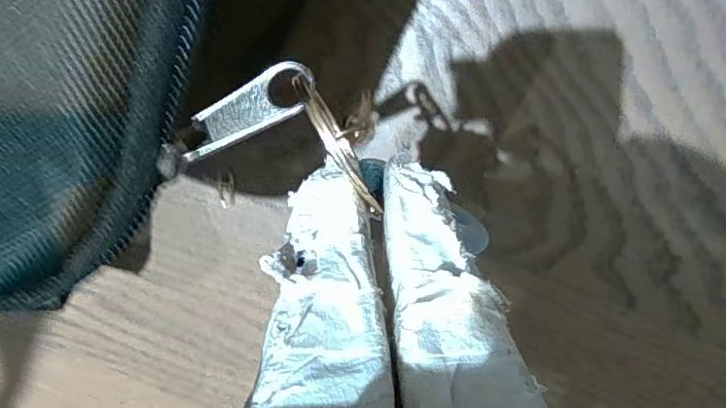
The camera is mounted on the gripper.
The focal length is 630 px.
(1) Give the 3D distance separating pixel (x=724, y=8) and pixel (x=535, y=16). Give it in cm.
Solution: 7
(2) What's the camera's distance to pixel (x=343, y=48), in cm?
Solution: 27
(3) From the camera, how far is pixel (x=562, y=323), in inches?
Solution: 12
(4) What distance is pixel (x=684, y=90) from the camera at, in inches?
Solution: 11
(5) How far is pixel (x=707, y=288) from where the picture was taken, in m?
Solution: 0.29
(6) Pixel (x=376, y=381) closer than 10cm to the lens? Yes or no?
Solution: Yes
